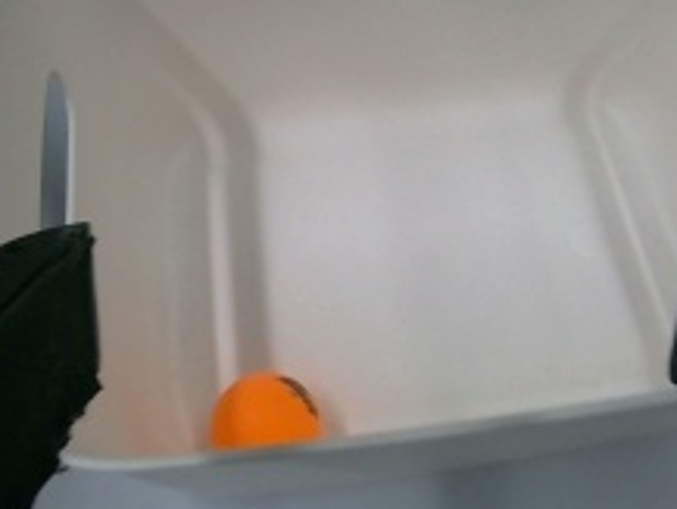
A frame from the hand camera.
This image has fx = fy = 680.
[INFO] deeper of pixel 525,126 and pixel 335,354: pixel 525,126
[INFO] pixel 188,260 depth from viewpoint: 11.8 inches
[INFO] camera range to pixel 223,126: 12.4 inches
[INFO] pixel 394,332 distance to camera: 11.4 inches
